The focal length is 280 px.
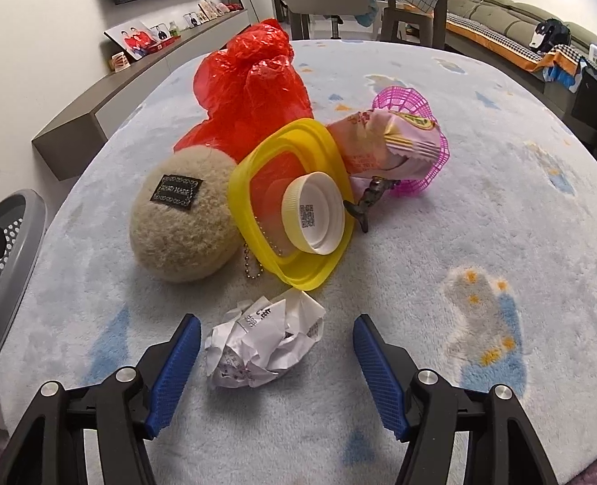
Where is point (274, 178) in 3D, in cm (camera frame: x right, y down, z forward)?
(-1.2, -3.4, 14.3)

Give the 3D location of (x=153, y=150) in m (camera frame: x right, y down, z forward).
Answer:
(-0.138, -0.091, 0.234)

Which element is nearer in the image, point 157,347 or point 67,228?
point 157,347

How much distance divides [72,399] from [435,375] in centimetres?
11.7

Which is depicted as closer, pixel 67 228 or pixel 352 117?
pixel 352 117

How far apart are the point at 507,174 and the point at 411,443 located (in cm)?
23.4

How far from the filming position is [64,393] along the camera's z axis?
54mm

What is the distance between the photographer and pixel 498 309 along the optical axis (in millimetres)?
122

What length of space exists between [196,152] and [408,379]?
0.138 metres

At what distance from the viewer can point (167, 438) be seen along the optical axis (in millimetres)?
92

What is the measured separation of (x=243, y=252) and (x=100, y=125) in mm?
768

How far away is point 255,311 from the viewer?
0.343ft

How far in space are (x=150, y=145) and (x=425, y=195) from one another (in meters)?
0.253

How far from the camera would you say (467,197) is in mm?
173

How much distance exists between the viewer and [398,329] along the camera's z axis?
0.122 m

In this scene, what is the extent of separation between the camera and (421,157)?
0.298 feet

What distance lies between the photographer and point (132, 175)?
0.213 m

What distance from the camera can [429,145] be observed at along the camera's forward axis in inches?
3.52

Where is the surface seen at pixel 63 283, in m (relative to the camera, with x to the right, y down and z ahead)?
(-0.167, 0.028, 0.145)

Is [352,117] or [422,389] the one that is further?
[352,117]

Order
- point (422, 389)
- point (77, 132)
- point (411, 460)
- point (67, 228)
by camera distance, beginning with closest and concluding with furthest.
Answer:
1. point (411, 460)
2. point (422, 389)
3. point (67, 228)
4. point (77, 132)

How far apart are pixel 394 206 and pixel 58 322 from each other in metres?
0.234

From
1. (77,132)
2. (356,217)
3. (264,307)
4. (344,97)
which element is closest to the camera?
(264,307)
